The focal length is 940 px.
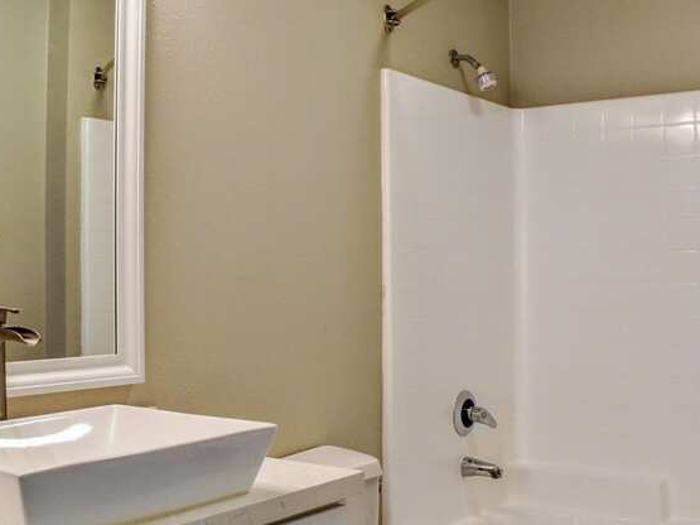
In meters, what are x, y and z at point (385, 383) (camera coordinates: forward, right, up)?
(2.54, 0.10, -0.32)

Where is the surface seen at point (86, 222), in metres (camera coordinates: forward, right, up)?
(1.73, -0.48, 0.07)

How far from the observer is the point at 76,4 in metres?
1.72

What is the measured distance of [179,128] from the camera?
75.8 inches

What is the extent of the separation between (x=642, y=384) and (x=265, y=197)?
4.79ft

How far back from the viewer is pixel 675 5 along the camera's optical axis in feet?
9.89

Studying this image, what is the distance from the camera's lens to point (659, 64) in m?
3.04

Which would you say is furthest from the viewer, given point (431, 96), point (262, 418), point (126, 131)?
point (431, 96)

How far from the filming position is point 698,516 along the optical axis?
285cm

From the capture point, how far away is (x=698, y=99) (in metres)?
2.90

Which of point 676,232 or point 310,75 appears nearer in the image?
point 310,75

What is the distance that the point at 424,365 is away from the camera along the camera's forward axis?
8.75 feet

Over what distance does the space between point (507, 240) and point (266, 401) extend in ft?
4.07

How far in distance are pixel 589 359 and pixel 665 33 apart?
3.50ft

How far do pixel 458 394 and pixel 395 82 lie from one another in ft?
3.05

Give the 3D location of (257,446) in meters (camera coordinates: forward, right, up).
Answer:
(1.39, -0.14, -0.27)

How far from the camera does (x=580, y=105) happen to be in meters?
3.08

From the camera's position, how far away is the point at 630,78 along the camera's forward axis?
3.08 meters

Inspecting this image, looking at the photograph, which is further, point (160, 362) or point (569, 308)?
point (569, 308)

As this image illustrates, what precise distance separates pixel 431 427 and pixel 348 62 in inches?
40.8

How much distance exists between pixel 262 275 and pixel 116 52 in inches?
23.8

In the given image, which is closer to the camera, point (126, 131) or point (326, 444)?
point (126, 131)

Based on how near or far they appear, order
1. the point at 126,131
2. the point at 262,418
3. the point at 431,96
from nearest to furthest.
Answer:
the point at 126,131, the point at 262,418, the point at 431,96
